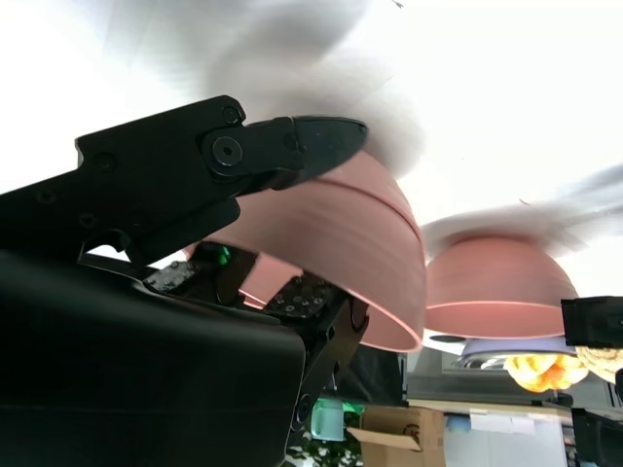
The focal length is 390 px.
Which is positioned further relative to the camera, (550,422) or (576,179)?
(550,422)

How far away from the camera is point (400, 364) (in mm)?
1018

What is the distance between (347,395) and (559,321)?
28.50 inches

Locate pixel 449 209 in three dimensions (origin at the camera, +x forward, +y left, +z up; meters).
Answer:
(0.266, -0.094, 0.018)

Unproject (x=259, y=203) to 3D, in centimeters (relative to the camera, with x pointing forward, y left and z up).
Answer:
(12.4, 1.8, 1.0)

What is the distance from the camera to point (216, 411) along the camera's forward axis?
0.226 ft

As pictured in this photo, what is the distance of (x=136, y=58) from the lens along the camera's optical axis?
0.17 meters

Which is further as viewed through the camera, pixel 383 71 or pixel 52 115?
pixel 52 115

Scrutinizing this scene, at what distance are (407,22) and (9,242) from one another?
0.464ft

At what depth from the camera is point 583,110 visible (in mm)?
172

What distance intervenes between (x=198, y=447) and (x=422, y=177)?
0.20m

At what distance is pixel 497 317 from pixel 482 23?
0.24 meters

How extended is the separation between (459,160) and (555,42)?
0.08 m

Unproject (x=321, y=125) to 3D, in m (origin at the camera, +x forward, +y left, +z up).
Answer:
(0.110, -0.002, 0.032)

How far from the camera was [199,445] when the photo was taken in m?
0.07

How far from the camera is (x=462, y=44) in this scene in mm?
148

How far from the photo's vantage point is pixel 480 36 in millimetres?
144

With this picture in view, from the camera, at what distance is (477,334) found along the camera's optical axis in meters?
0.32

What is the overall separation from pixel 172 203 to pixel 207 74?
0.12 meters

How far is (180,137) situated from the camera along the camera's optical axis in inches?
3.22

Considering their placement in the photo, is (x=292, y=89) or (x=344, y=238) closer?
(x=344, y=238)

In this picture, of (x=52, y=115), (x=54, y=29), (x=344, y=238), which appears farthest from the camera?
(x=52, y=115)

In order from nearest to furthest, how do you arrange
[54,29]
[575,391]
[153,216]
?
[153,216]
[54,29]
[575,391]
